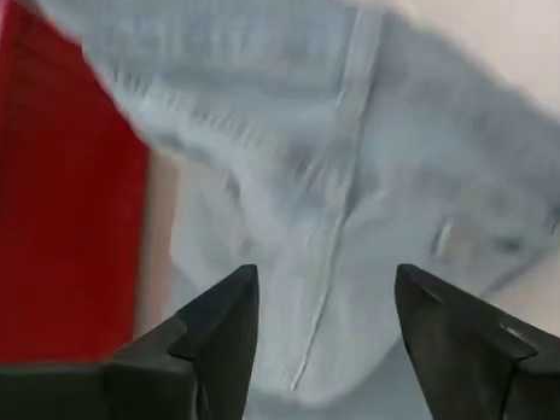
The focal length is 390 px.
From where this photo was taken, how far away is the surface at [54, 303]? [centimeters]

41.4 centimeters

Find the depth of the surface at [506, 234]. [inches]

10.9 inches

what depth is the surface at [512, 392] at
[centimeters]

5.8 centimeters

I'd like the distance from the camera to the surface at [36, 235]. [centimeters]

40.7 centimeters

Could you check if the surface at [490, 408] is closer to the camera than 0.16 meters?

Yes

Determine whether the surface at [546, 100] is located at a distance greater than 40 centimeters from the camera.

No

